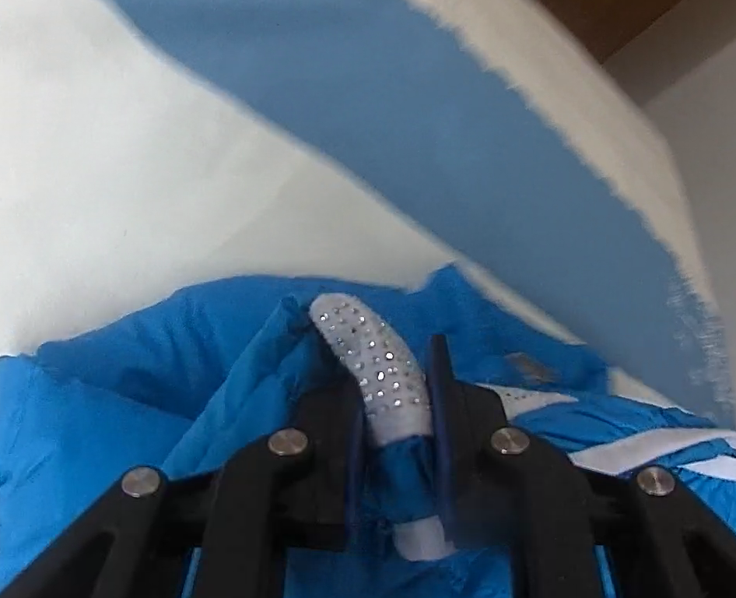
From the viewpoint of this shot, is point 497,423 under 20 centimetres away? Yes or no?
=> Yes
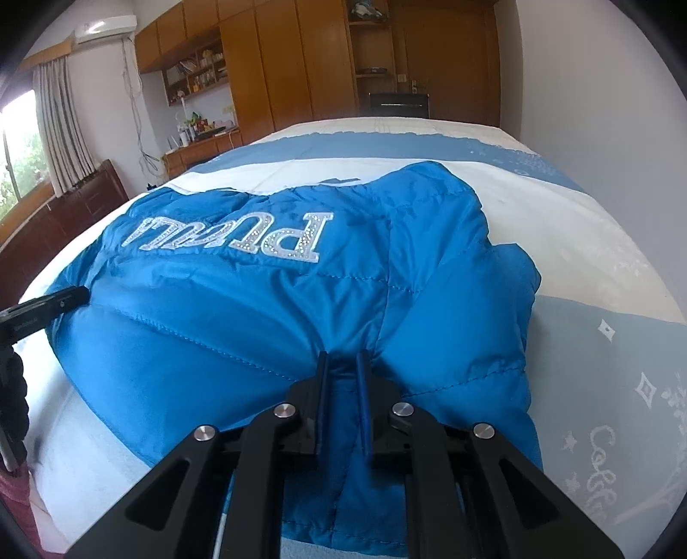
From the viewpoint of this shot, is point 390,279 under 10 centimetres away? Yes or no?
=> No
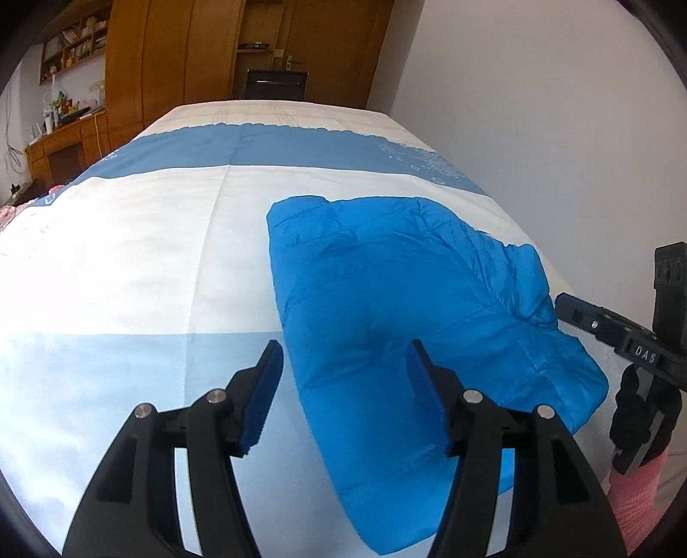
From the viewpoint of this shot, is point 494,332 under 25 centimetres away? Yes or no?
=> Yes
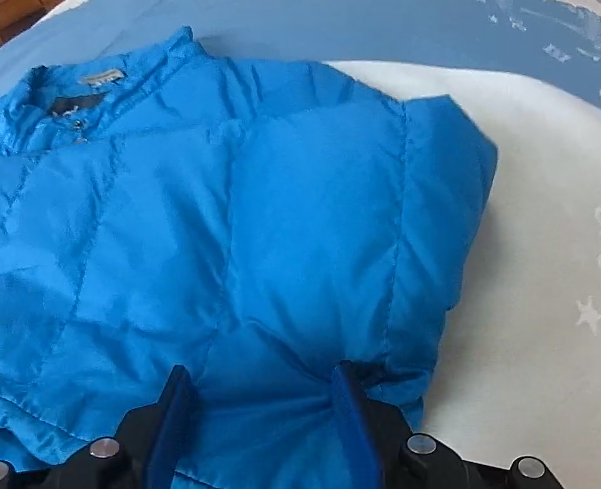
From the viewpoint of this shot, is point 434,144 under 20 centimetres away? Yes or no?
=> Yes
